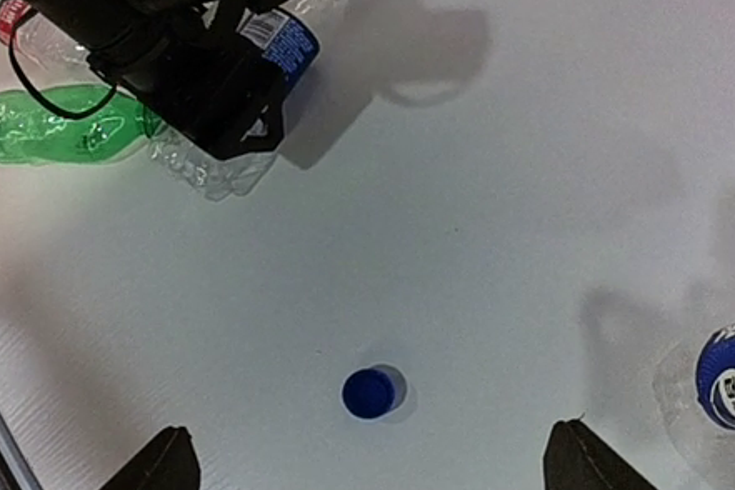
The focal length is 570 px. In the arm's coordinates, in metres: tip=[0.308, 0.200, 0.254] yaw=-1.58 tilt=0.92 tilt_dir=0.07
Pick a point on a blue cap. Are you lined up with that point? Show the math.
Blue cap: at (370, 394)
Spot straight below the gripper: (411, 445)
Error right in the picture ~ -0.022 m
Error up in the picture ~ 0.032 m
Picture right, in the arm's axes = (cos(yaw), sin(yaw)) = (cos(-1.58), sin(-1.58)) = (-0.009, -1.000)
Picture up, in the arm's axes = (-sin(yaw), cos(yaw)) = (1.000, -0.009)
Move = error right * picture right + error up * picture up = -0.022 * (-0.009, -1.000) + 0.032 * (1.000, -0.009) = (0.032, 0.022) m
Target = tip + move = (0.308, 0.200) + (0.032, 0.022) = (0.340, 0.222) m
Distance to move = sqrt(0.032**2 + 0.022**2) = 0.039 m
Lined up (within 0.02 m)? 0.039 >= 0.02, so no
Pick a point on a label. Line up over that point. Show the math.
Label: at (734, 372)
Spot straight below the gripper: (411, 445)
Error right in the picture ~ 0.152 m
Error up in the picture ~ 0.014 m
Picture right, in the arm's axes = (cos(yaw), sin(yaw)) = (cos(-1.58), sin(-1.58)) = (-0.009, -1.000)
Picture up, in the arm's axes = (-sin(yaw), cos(yaw)) = (1.000, -0.009)
Move = error right * picture right + error up * picture up = 0.152 * (-0.009, -1.000) + 0.014 * (1.000, -0.009) = (0.013, -0.152) m
Target = tip + move = (0.308, 0.200) + (0.013, -0.152) = (0.321, 0.048) m
Distance to move = sqrt(0.013**2 + (-0.152)**2) = 0.153 m
Already lined up (within 0.02 m)? 0.153 >= 0.02, so no
